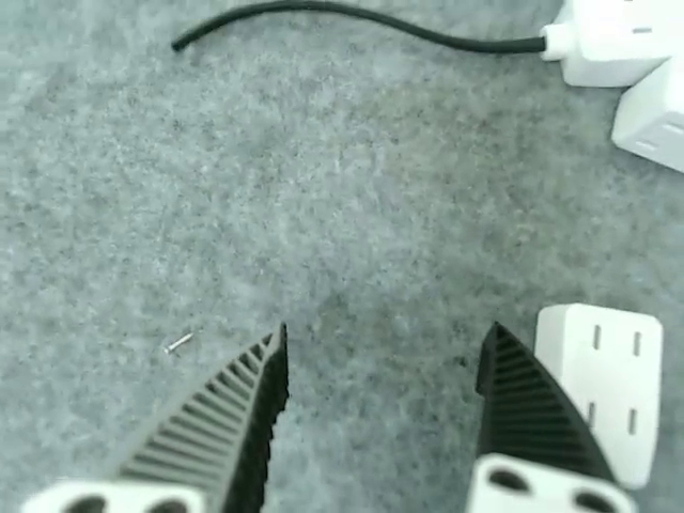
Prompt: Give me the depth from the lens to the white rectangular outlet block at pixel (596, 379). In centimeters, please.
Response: 13.7

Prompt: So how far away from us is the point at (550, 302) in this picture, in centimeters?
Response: 16.0

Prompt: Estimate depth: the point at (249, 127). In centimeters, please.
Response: 16.3

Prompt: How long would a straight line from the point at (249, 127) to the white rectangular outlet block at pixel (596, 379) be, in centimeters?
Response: 13.2

